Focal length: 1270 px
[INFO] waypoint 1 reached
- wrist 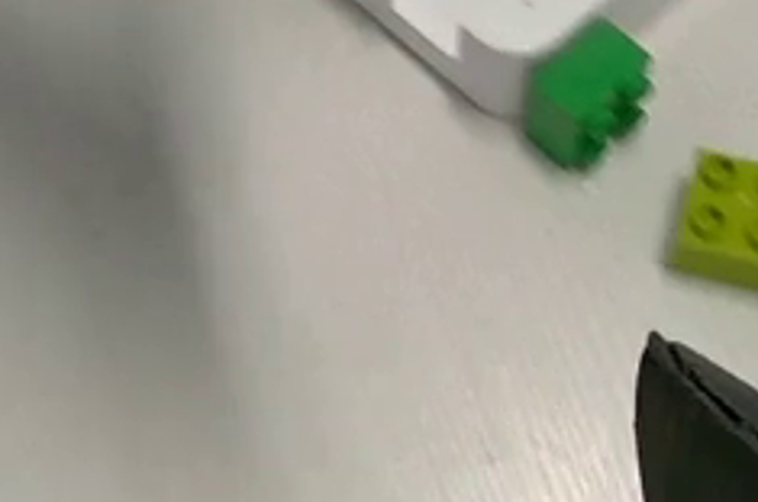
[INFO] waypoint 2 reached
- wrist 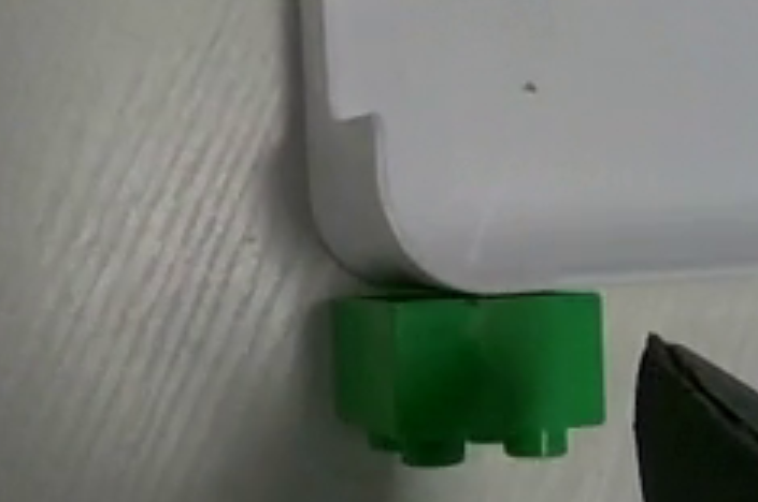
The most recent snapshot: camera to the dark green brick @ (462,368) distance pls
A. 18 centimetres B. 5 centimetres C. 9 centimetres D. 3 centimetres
A. 18 centimetres
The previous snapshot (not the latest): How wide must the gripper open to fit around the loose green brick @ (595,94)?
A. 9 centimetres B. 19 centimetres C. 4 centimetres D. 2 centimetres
C. 4 centimetres
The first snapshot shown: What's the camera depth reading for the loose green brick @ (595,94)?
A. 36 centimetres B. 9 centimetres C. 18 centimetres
A. 36 centimetres
